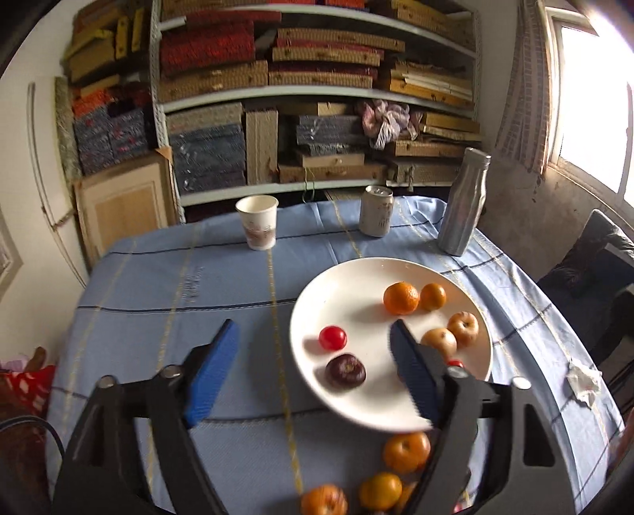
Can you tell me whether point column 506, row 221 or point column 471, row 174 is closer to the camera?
point column 471, row 174
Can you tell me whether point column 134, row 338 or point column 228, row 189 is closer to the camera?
point column 134, row 338
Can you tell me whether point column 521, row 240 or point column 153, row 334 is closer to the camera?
point column 153, row 334
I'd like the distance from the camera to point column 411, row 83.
about 38.5 in
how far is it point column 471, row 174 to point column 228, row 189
about 46.0 in
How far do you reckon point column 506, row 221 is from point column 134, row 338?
about 73.0 in
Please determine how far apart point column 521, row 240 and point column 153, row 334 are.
about 70.7 in
